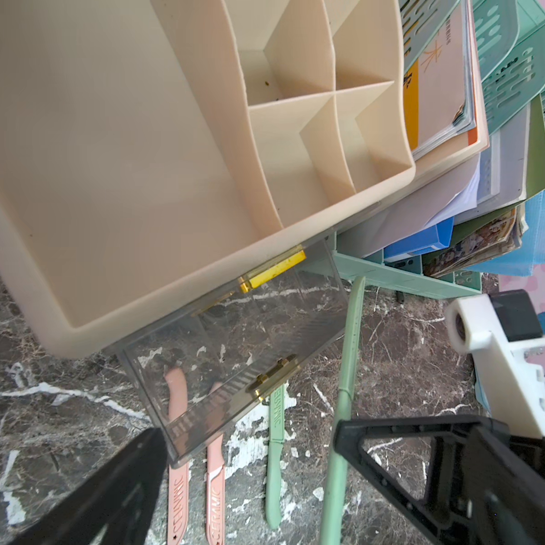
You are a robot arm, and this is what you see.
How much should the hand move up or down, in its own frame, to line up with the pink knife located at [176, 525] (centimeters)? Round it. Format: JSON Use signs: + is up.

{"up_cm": -27}

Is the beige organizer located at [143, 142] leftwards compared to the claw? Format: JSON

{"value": true}

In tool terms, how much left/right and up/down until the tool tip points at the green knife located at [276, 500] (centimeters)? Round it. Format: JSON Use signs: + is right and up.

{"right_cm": -4, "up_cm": -31}

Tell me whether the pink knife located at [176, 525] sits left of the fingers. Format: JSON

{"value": true}

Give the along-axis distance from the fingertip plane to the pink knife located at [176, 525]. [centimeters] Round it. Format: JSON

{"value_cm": 11}

